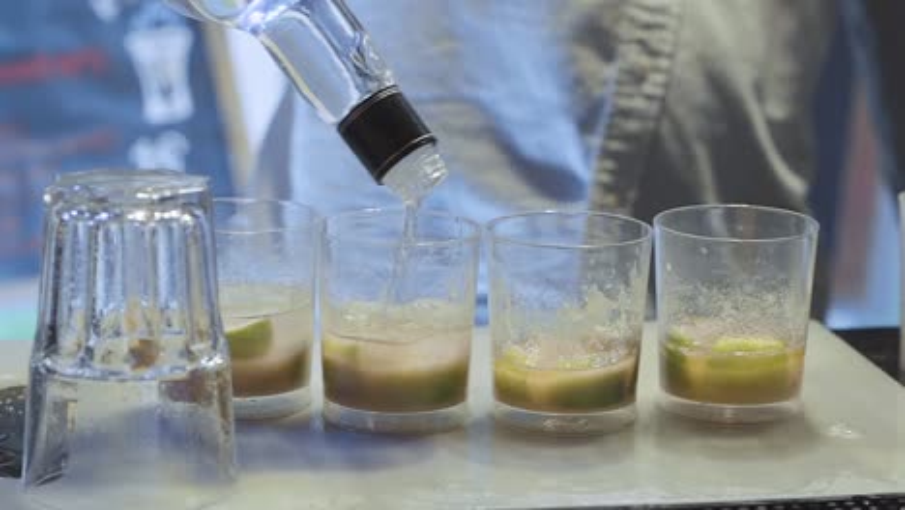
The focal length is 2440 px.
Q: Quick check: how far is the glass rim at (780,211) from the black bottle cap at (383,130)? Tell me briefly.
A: 220 mm
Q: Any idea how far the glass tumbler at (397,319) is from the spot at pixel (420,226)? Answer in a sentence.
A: That's roughly 55 mm.
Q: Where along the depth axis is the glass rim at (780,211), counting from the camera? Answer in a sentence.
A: I'd say 1159 mm.
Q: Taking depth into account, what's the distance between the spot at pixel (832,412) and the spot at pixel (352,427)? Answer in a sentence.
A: I get 223 mm.
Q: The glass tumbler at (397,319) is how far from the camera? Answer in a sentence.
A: That's 1092 mm.
